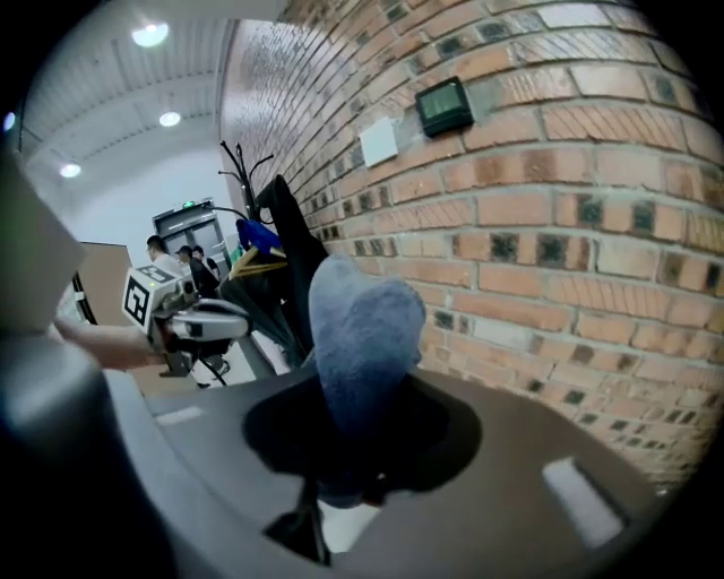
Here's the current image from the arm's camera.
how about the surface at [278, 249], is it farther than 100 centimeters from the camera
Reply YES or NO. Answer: NO
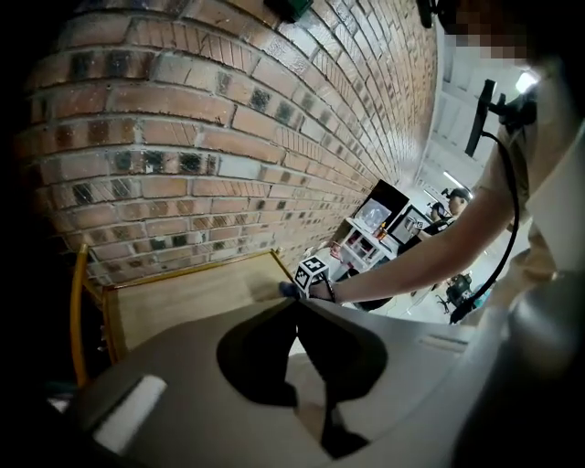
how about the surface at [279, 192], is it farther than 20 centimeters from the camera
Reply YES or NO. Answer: YES
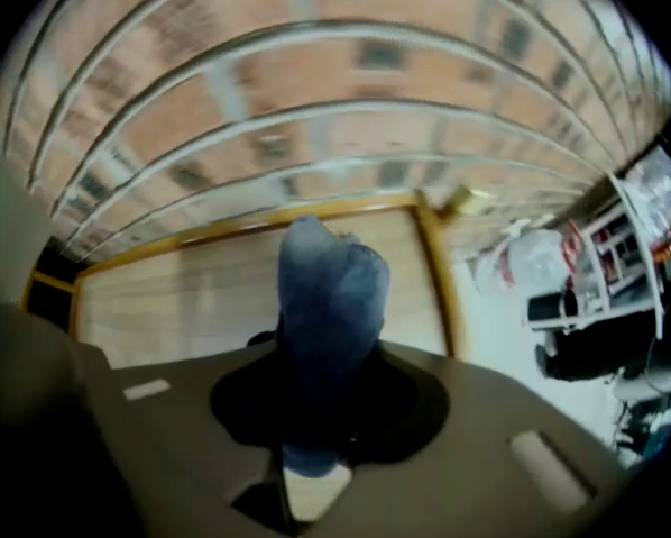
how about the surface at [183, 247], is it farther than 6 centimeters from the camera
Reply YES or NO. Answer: YES
